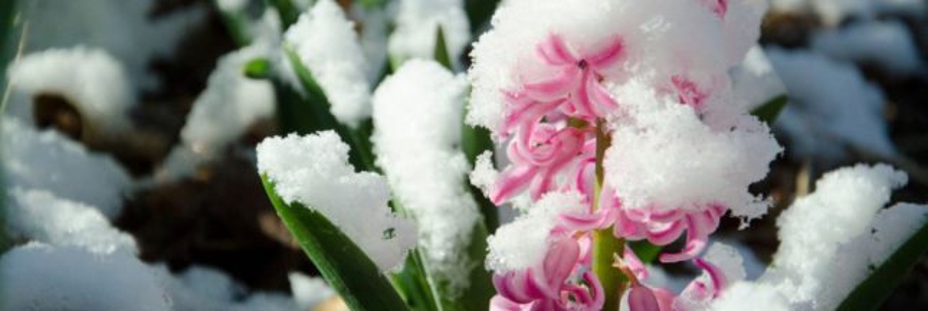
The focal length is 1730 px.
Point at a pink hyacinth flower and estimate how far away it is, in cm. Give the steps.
Position in the image: (574, 78)
Edges: (522, 78), (599, 79)
Span in the image = √((599 - 522)² + (79 - 78)²) = 77 px
Real span ≈ 2.1 cm
Distance from the camera = focal length · real span / span in the image = 1730 · 2.1 / 77 = 47.2 cm
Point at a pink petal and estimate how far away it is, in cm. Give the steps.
Position in the image: (553, 85)
Edges: (525, 94), (579, 75)
Span in the image = √((579 - 525)² + (94 - 75)²) = 57 px
Real span ≈ 1.5 cm
Distance from the camera = focal length · real span / span in the image = 1730 · 1.5 / 57 = 45.5 cm
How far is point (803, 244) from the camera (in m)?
0.58
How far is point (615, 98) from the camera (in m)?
0.47
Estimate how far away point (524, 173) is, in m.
0.49
